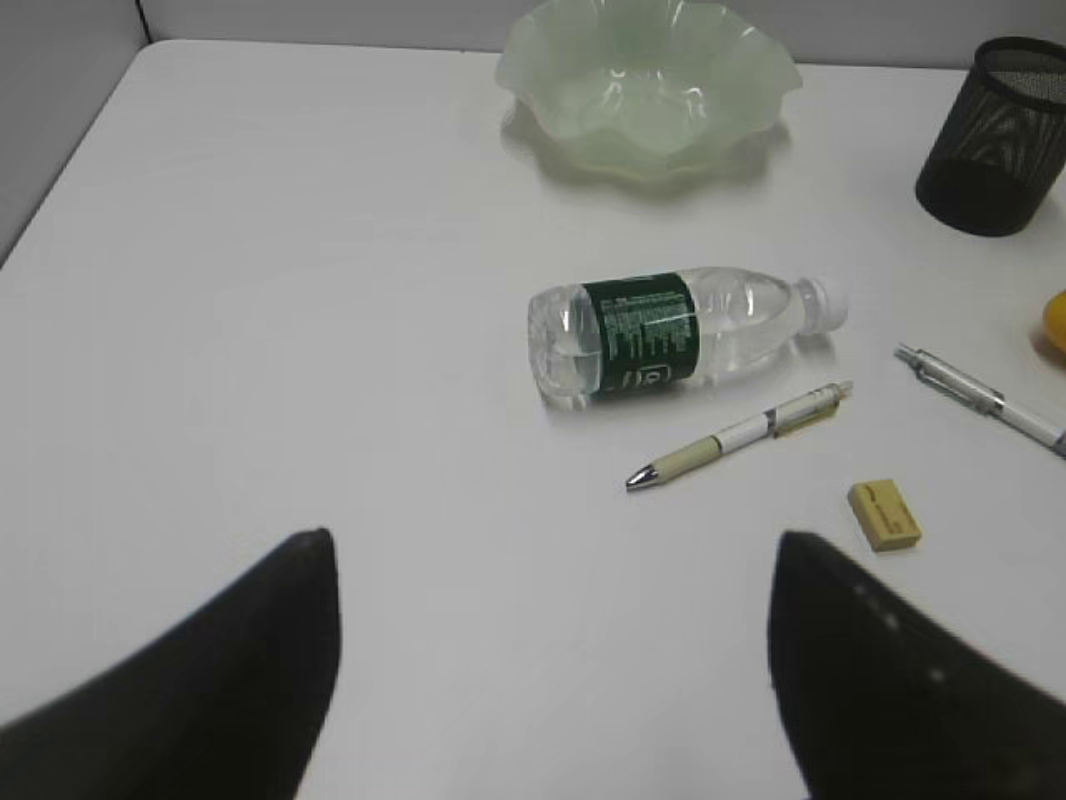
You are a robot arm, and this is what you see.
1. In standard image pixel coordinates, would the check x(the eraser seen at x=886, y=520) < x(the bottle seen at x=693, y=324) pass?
No
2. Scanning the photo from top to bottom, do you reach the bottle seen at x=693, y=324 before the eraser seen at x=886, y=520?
Yes
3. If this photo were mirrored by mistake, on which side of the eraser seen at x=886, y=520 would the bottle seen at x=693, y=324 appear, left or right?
Right
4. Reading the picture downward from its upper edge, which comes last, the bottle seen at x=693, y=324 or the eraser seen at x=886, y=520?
The eraser
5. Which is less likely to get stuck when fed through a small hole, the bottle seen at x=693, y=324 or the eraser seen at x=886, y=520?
The eraser
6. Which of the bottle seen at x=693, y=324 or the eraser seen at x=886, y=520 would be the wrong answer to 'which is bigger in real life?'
The eraser
